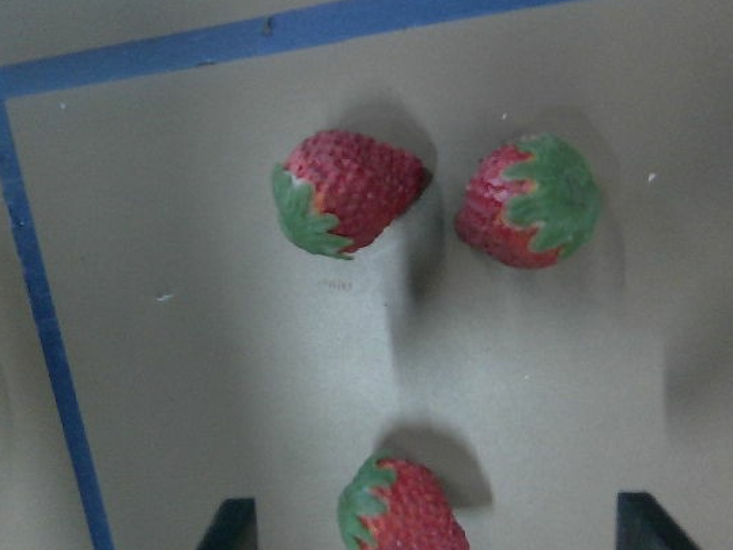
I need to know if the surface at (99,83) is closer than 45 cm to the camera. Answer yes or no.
yes
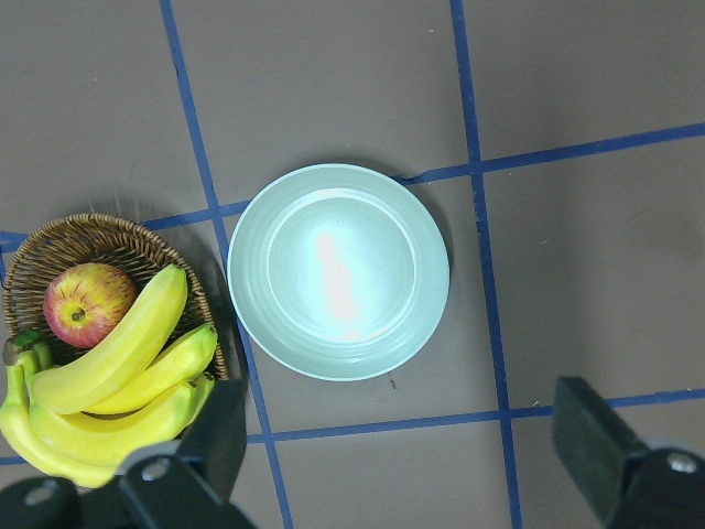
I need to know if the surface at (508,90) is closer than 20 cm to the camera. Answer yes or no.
no
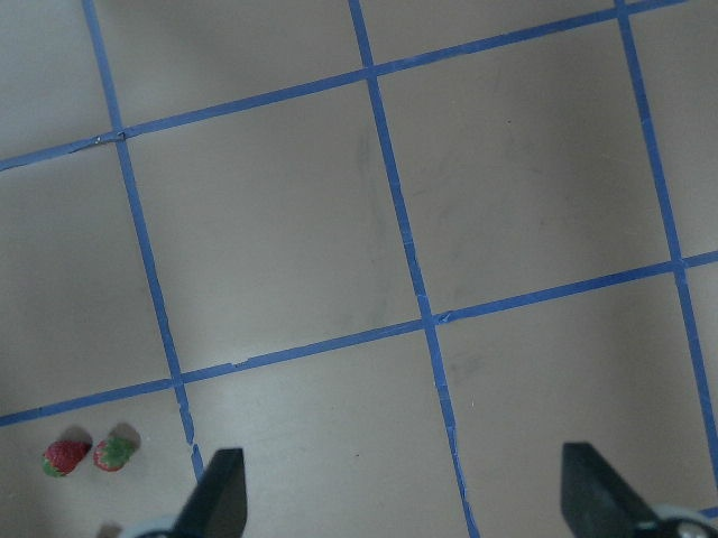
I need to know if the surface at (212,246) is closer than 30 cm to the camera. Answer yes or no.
no
